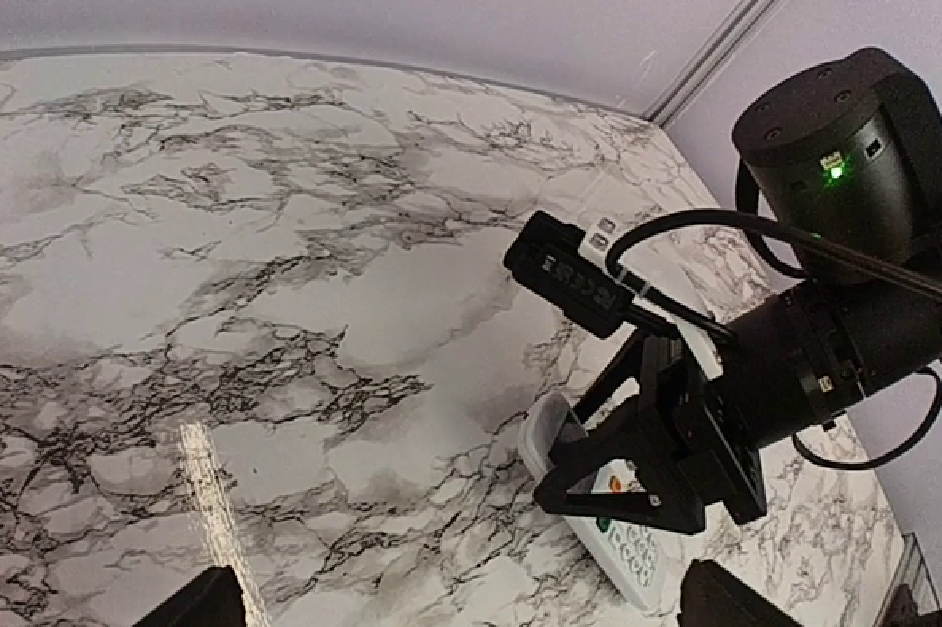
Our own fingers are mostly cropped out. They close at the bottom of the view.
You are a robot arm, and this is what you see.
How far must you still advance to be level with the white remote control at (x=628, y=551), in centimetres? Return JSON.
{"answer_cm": 13.5}

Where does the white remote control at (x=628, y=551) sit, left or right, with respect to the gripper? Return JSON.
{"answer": "right"}

